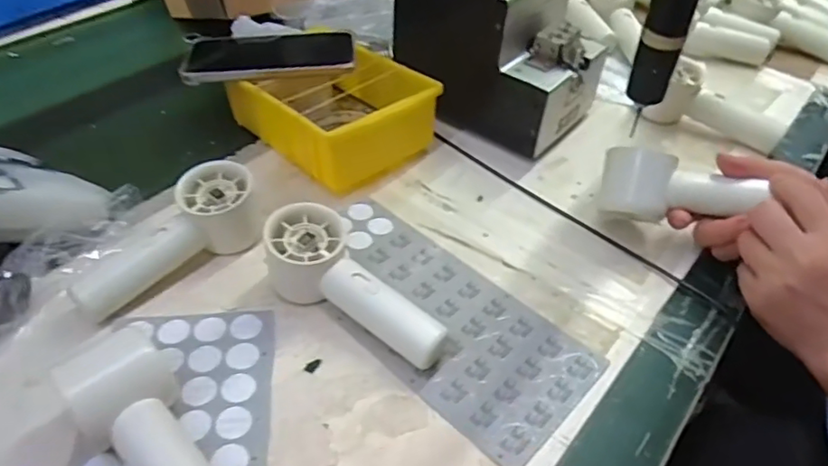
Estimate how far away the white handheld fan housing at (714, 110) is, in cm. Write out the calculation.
Opposite edges: (669, 81), (771, 152)
Actual span ≈ 12.7 cm
Span in the image = √((771 − 669)² + (152 − 81)²) = 124 px
Focal length ≈ 580 px
Distance from the camera = focal length × actual span ÷ span in the image = 580 × 12.7 ÷ 124 = 59.4 cm
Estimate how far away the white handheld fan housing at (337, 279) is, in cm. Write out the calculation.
Opposite edges: (273, 211), (424, 369)
Actual span ≈ 15.5 cm
Span in the image = √((424 − 273)² + (369 − 211)²) = 219 px
Distance from the camera = focal length × actual span ÷ span in the image = 580 × 15.5 ÷ 219 = 41.1 cm
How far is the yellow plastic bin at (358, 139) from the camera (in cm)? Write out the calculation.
Opposite edges: (255, 135), (440, 83)
Actual span ≈ 18.7 cm
Span in the image = √((440 − 255)² + (135 − 83)²) = 192 px
Distance from the camera = focal length × actual span ÷ span in the image = 580 × 18.7 ÷ 192 = 56.5 cm
